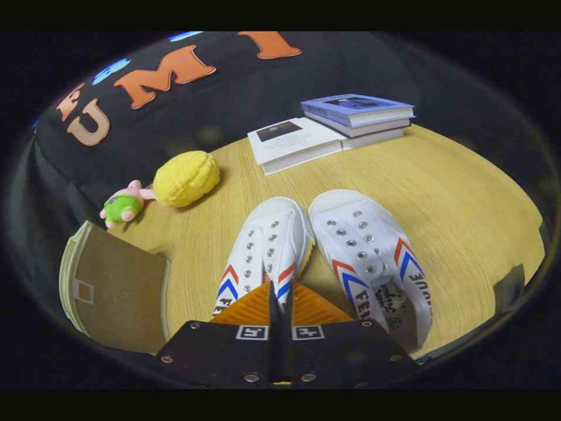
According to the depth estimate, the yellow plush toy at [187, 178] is 316 mm from the camera.
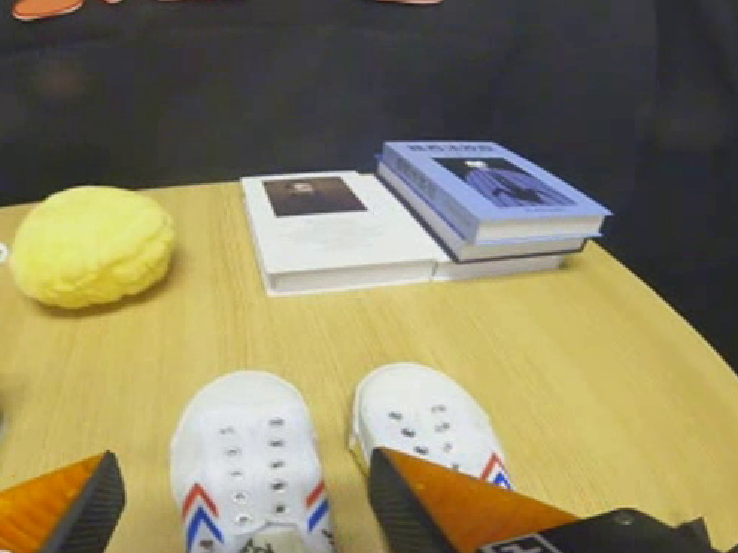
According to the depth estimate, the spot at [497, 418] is 335 mm from the camera.
